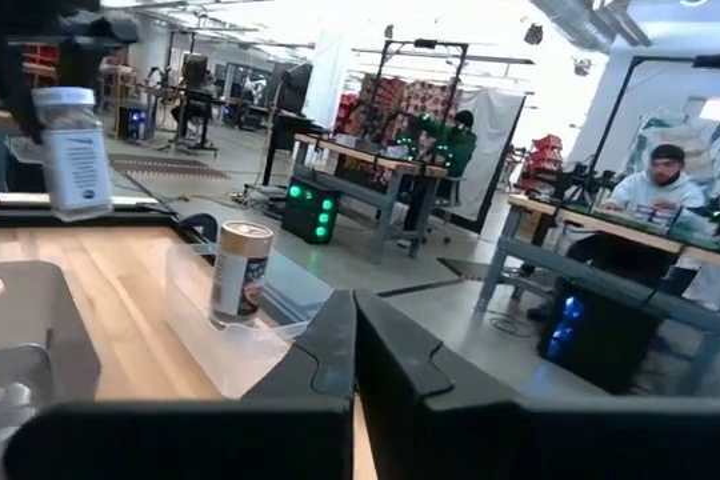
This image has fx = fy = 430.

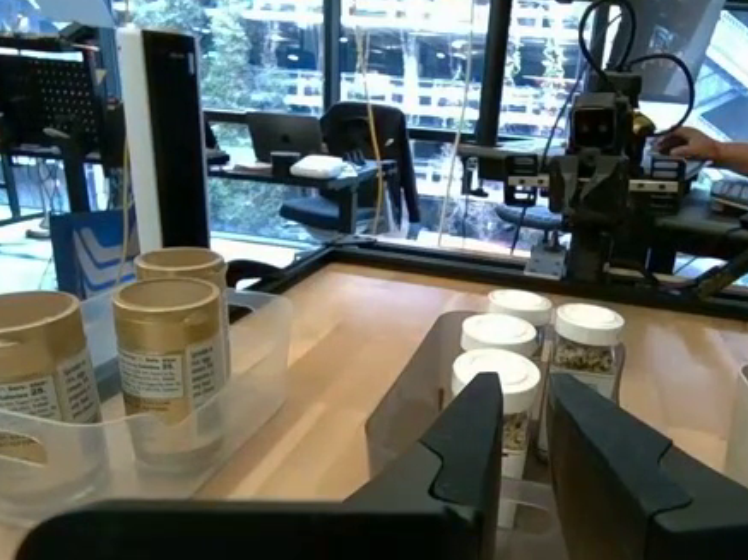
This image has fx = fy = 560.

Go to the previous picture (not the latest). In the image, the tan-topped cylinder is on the left.
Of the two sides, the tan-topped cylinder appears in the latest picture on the left.
